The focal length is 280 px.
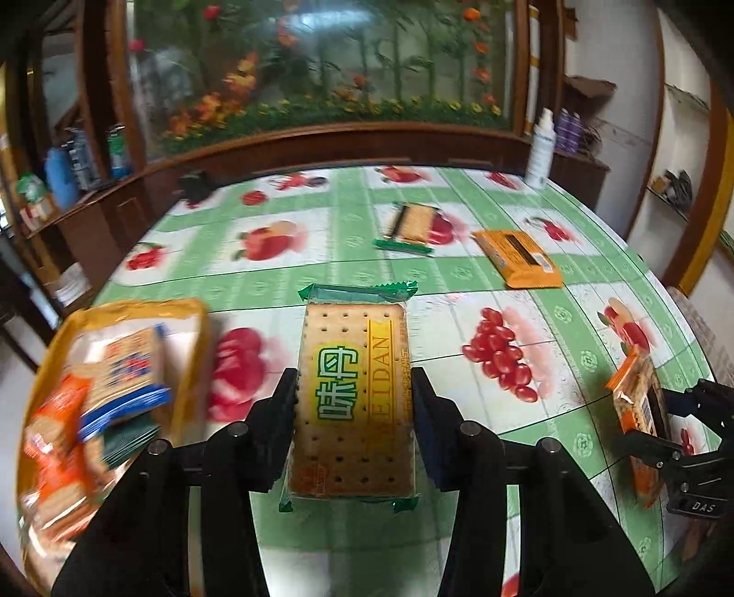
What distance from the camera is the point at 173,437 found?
12.3 cm

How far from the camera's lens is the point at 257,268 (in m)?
0.291

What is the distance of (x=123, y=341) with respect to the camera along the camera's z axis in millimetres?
178

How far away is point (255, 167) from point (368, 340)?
116.3 centimetres

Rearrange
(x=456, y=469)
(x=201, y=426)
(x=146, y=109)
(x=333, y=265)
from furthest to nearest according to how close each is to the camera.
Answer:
1. (x=146, y=109)
2. (x=333, y=265)
3. (x=201, y=426)
4. (x=456, y=469)

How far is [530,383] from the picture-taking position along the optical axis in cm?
17.6

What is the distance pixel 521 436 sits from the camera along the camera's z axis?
0.149 meters

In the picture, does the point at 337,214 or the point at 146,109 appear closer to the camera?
the point at 337,214

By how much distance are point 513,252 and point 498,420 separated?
0.607 ft

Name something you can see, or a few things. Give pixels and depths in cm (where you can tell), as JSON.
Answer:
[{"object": "round table", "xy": [321, 257], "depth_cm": 29.7}, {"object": "planted glass cabinet", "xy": [321, 60]}]

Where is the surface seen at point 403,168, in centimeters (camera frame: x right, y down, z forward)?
(9.6, -25.3, 49.0)

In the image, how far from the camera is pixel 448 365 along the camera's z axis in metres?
0.195

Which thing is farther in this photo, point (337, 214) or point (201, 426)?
point (337, 214)

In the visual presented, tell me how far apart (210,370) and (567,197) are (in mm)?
633

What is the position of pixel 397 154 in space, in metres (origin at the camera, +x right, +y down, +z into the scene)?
(0.189, -0.621, 1.075)

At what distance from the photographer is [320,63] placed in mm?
836

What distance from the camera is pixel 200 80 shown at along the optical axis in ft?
2.535

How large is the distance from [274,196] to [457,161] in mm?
1021
